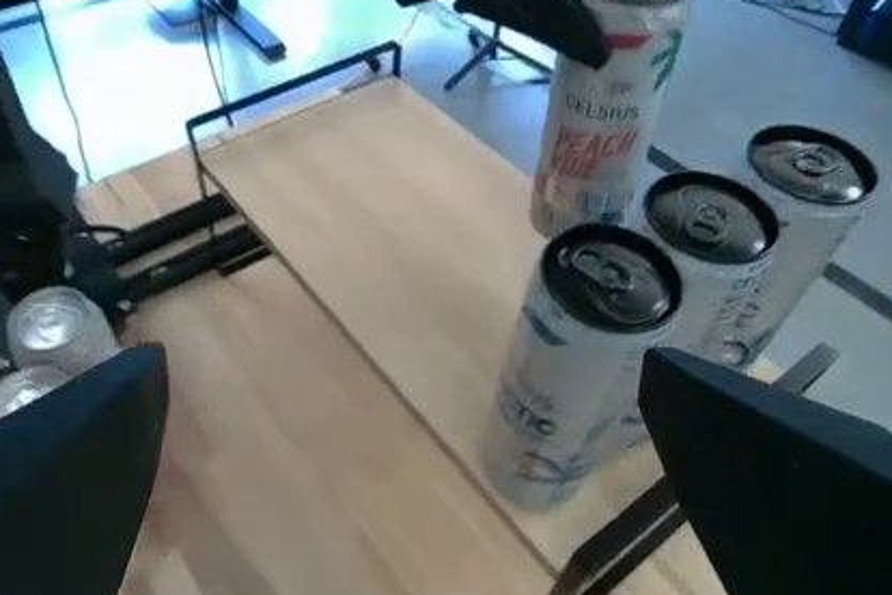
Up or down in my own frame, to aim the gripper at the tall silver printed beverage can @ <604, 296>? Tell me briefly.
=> Shift down.
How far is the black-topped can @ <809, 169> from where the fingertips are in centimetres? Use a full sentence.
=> The black-topped can @ <809, 169> is located 28.2 centimetres from the end effector's fingertips.
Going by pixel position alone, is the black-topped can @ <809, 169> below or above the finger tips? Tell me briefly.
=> In the image, the black-topped can @ <809, 169> is above the finger tips.
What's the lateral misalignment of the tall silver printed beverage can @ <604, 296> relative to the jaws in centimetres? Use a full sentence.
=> Measured sideways from the fingers, the position of the tall silver printed beverage can @ <604, 296> is 8.2 centimetres right.
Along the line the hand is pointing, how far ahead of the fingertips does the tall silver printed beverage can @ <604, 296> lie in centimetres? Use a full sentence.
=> The forward offset of the tall silver printed beverage can @ <604, 296> from the gripper's fingertips along the approach axis is 14.3 centimetres.
